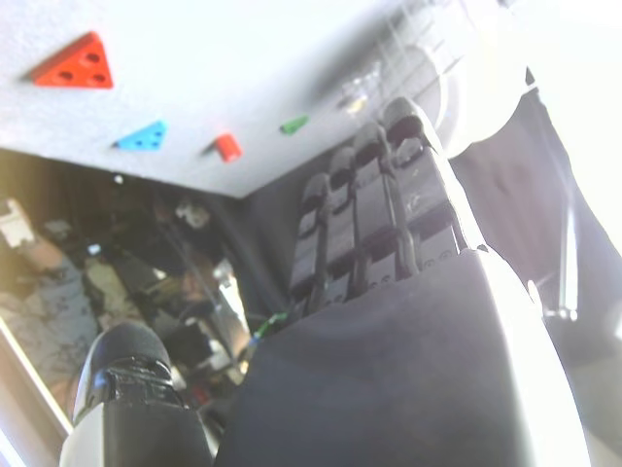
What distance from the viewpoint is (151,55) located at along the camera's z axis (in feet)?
0.820

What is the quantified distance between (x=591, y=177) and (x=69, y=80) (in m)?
0.677

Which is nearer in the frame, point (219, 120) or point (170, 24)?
point (170, 24)

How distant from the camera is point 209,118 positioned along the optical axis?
0.393 meters

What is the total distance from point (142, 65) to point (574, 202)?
0.755 meters

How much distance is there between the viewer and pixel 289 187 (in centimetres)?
91.8

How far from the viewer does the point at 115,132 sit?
12.52 inches

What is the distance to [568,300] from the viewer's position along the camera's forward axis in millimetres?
573

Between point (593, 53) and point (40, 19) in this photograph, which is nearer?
point (40, 19)

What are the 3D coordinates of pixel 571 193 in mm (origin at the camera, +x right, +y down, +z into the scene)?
(485, -113, 643)

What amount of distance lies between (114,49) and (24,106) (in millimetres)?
78

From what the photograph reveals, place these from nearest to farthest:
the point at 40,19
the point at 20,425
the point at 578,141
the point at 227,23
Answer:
the point at 40,19 < the point at 227,23 < the point at 20,425 < the point at 578,141

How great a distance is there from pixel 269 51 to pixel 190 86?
8.7 centimetres

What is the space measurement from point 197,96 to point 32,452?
17.82 inches

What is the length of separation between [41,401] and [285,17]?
0.530 metres

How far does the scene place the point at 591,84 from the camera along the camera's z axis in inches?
17.79

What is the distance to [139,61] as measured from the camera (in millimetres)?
249

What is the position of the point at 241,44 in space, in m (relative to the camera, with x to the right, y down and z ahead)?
(-0.085, -0.190, 0.295)

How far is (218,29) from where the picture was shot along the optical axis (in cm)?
26.2

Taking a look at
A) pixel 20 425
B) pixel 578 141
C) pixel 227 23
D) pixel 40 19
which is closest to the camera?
pixel 40 19

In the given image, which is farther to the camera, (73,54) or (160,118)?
(160,118)

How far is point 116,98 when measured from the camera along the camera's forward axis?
274 millimetres

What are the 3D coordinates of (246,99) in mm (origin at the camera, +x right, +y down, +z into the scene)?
(-108, -186, 398)
